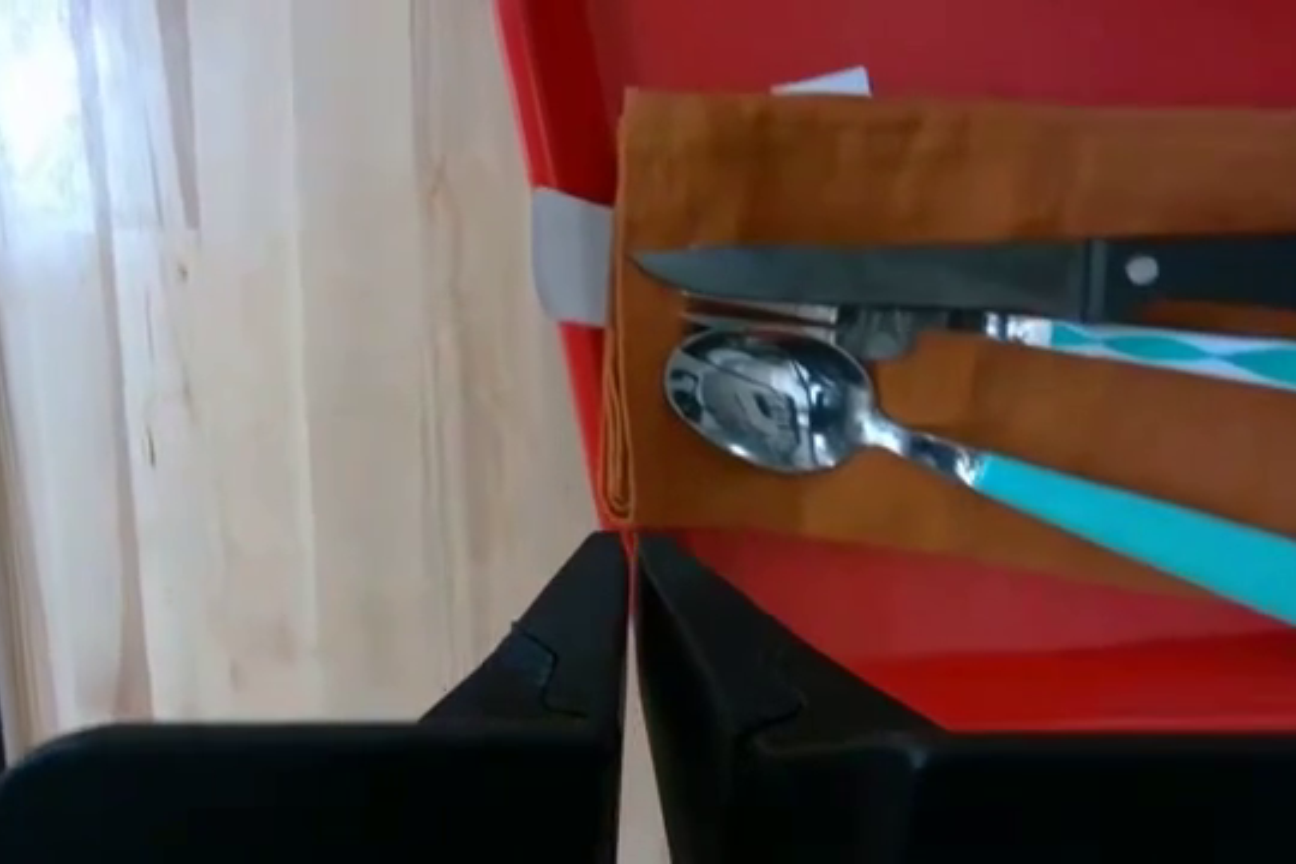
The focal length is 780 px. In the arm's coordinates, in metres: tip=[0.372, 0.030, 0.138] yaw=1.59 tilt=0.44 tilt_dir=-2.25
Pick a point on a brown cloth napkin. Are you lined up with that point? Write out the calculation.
Brown cloth napkin: pixel (750, 169)
Spot straight below the gripper: (739, 487)
Gap right in the picture ≈ 0.003 m
Gap up in the picture ≈ 0.079 m
Picture right, in the arm's axes = (cos(yaw), sin(yaw)) = (cos(1.59), sin(1.59)) = (-0.019, 1.000)
Picture up, in the arm's axes = (-sin(yaw), cos(yaw)) = (-1.000, -0.019)
Move = gap right × picture right + gap up × picture up = 0.003 × (-0.019, 1.000) + 0.079 × (-1.000, -0.019) = (-0.079, 0.001) m
New position = tip + move = (0.372, 0.030) + (-0.079, 0.001) = (0.293, 0.031) m
Length of the move = √((-0.079)² + 0.001²) = 0.079 m
Lined up (within 0.02 m)? 0.079 ≥ 0.02, so no
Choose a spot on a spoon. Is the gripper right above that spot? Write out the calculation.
Spoon: pixel (771, 394)
Spot straight below the gripper: (739, 487)
Gap right in the picture ≈ 0.008 m
Gap up in the picture ≈ 0.024 m
Picture right, in the arm's axes = (cos(yaw), sin(yaw)) = (cos(1.59), sin(1.59)) = (-0.019, 1.000)
Picture up, in the arm's axes = (-sin(yaw), cos(yaw)) = (-1.000, -0.019)
Move = gap right × picture right + gap up × picture up = 0.008 × (-0.019, 1.000) + 0.024 × (-1.000, -0.019) = (-0.024, 0.008) m
New position = tip + move = (0.372, 0.030) + (-0.024, 0.008) = (0.348, 0.038) m
Length of the move = √((-0.024)² + 0.008²) = 0.025 m
Lined up (within 0.02 m)? 0.025 ≥ 0.02, so no
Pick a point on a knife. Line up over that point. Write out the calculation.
Knife: pixel (1076, 279)
Spot straight below the gripper: (739, 487)
Gap right in the picture ≈ 0.072 m
Gap up in the picture ≈ 0.049 m
Picture right, in the arm's axes = (cos(yaw), sin(yaw)) = (cos(1.59), sin(1.59)) = (-0.019, 1.000)
Picture up, in the arm's axes = (-sin(yaw), cos(yaw)) = (-1.000, -0.019)
Move = gap right × picture right + gap up × picture up = 0.072 × (-0.019, 1.000) + 0.049 × (-1.000, -0.019) = (-0.050, 0.071) m
New position = tip + move = (0.372, 0.030) + (-0.050, 0.071) = (0.322, 0.101) m
Length of the move = √((-0.050)² + 0.071²) = 0.087 m
Lined up before moving (within 0.02 m)? 0.087 ≥ 0.02, so no
